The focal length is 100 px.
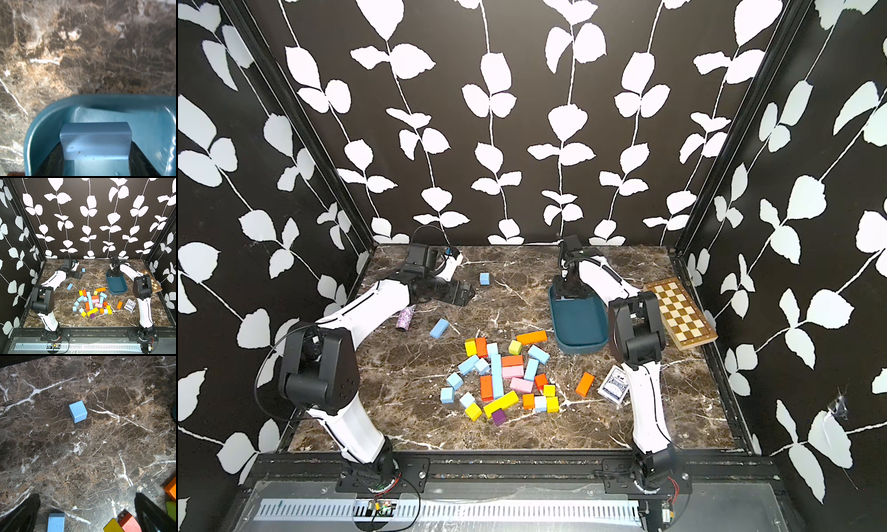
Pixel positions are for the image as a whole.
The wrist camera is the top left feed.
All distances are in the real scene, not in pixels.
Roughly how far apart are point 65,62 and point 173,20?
0.420 feet

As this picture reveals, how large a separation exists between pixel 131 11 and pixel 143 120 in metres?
0.118

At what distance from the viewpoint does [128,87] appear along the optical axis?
0.392 feet

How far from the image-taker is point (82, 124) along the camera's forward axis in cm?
8.8

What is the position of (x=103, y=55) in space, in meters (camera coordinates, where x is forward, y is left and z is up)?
(0.120, -0.019, 0.037)

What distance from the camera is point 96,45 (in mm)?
119

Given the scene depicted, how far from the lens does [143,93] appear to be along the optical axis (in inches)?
4.61

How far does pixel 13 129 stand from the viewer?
16.3cm

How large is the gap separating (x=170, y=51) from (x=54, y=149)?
0.149 metres

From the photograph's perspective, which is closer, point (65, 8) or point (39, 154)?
point (39, 154)

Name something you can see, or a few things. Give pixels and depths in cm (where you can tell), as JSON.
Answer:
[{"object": "blue block", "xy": [95, 140], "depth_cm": 8.2}, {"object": "tray", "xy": [107, 99]}]

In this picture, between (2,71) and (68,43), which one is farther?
(2,71)

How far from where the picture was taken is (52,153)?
0.079 m

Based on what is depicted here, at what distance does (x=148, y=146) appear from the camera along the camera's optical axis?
0.400 feet

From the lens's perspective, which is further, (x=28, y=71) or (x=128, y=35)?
(x=28, y=71)

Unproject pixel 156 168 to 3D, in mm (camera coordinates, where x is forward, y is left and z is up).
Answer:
(124, -92, -101)

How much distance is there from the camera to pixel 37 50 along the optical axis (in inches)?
5.33

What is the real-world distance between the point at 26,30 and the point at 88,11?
8.3 centimetres
